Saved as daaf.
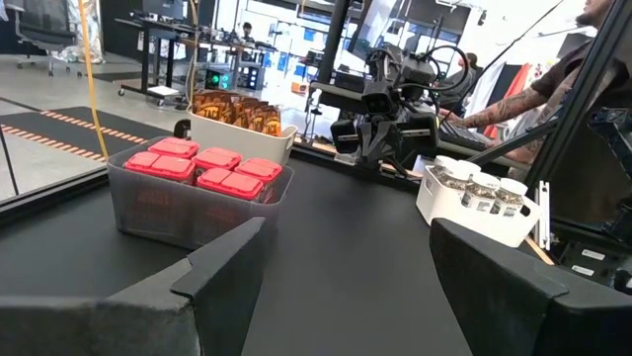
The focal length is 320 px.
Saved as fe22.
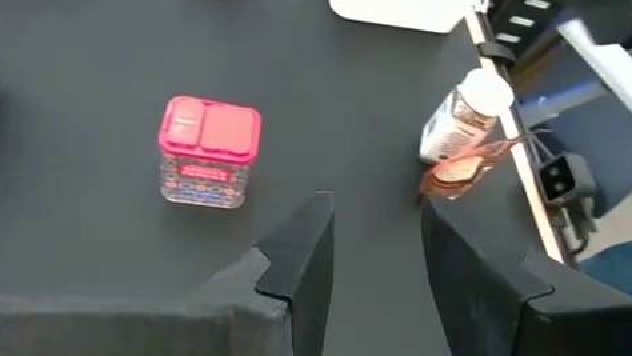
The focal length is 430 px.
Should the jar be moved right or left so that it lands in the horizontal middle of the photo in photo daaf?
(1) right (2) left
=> 2
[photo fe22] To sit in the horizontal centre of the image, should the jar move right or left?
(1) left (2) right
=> 2
